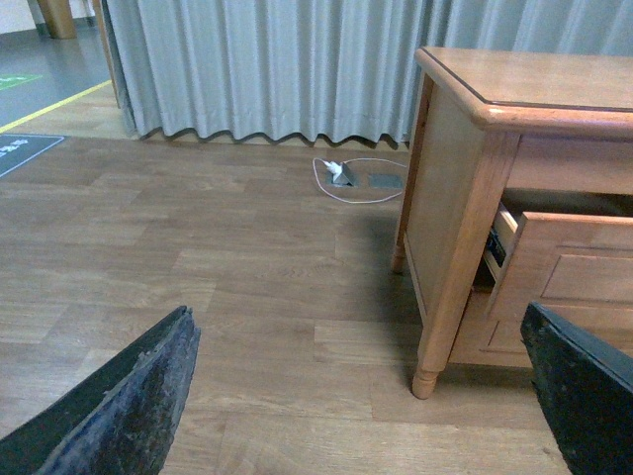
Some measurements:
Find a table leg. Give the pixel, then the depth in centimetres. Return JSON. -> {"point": [435, 328], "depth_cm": 59}
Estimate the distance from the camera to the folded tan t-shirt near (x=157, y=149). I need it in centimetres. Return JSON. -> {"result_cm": null}
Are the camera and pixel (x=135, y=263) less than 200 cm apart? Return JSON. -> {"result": true}
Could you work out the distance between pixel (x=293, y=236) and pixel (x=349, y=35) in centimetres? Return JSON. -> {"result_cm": 91}
